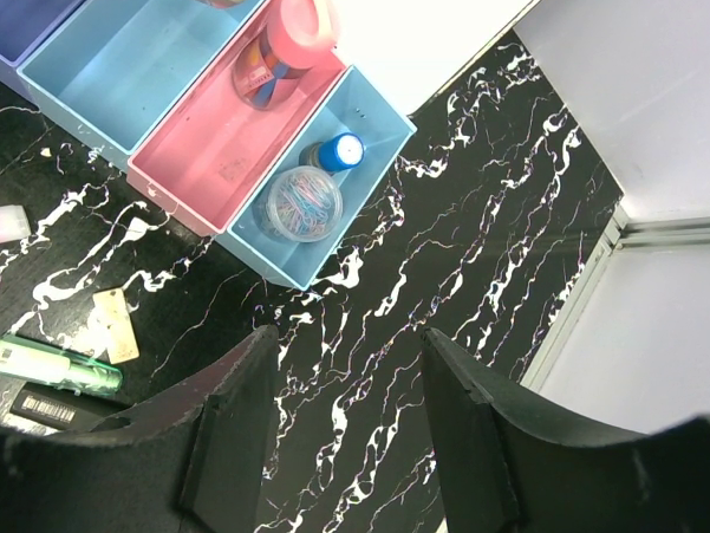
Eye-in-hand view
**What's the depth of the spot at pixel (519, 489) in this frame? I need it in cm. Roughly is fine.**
Roughly 6 centimetres from the viewpoint.

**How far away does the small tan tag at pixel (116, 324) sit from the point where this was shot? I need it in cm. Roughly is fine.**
34 centimetres.

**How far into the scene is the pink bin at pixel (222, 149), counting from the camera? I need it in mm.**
Depth: 386 millimetres.

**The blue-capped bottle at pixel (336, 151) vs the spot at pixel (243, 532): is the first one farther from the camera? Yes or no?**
Yes

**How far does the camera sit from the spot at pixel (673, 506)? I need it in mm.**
Somewhere near 37 millimetres.

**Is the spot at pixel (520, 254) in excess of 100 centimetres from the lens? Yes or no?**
No

